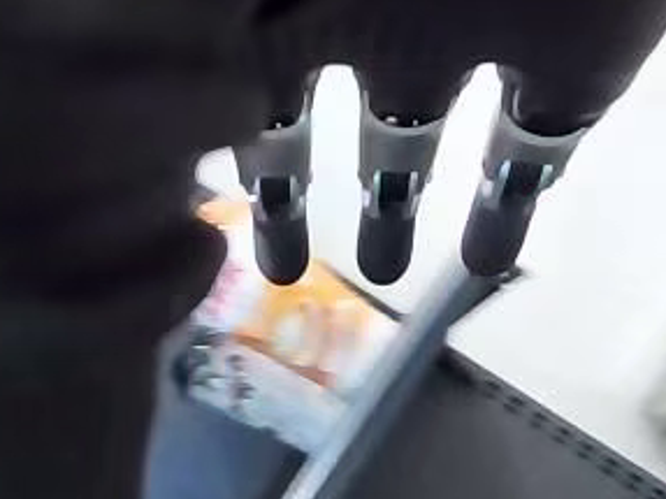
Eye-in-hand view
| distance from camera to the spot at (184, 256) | 0.065 metres |
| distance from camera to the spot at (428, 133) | 0.149 metres |
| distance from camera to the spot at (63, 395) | 0.060 metres |
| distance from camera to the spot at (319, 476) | 0.324 metres |
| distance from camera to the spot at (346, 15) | 0.081 metres |
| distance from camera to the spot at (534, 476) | 0.583 metres |
